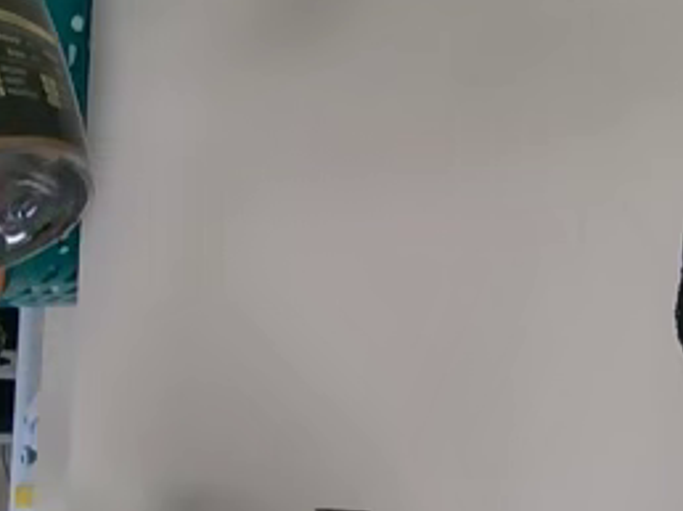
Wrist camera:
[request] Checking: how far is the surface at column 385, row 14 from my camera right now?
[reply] 0.534 m, roughly.
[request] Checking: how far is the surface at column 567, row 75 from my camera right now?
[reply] 0.448 m, roughly.
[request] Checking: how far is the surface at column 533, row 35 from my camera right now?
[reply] 0.464 m, roughly.
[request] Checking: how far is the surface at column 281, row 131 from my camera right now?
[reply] 0.583 m, roughly.
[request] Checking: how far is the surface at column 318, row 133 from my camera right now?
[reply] 0.561 m, roughly.
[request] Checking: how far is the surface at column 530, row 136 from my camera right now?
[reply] 0.459 m, roughly.
